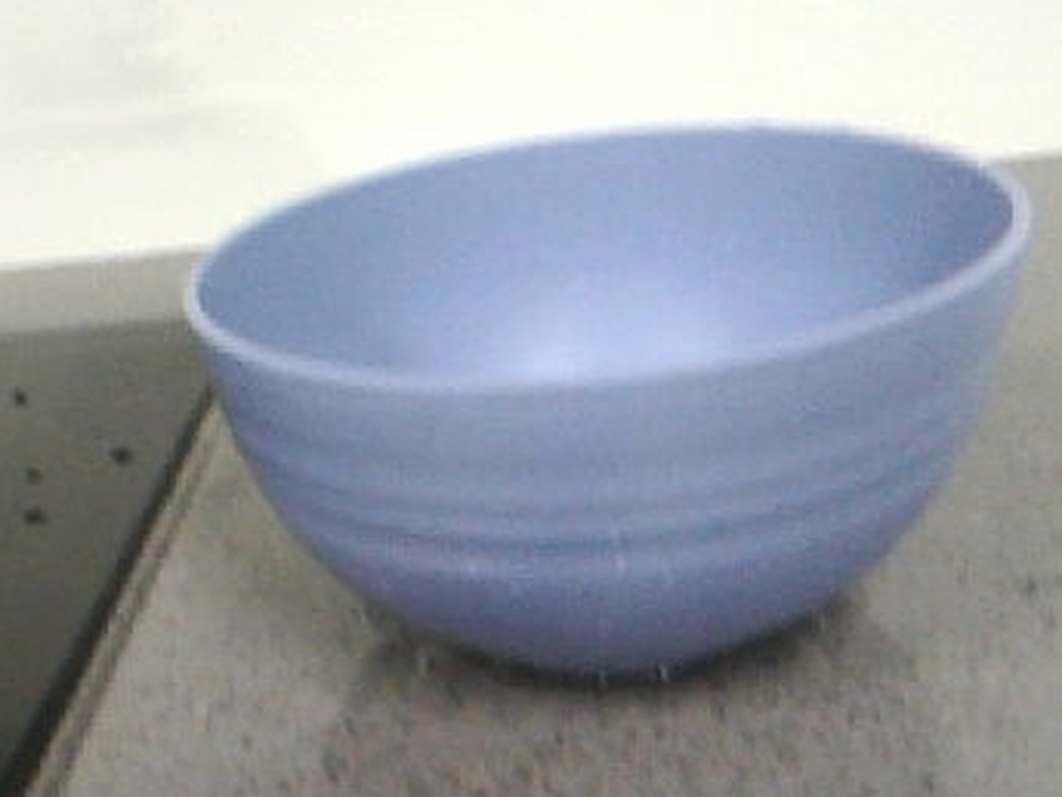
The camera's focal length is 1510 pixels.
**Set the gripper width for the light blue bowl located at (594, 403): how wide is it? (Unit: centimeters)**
About 12.2 cm.

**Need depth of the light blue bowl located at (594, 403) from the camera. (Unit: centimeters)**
About 21.1 cm.

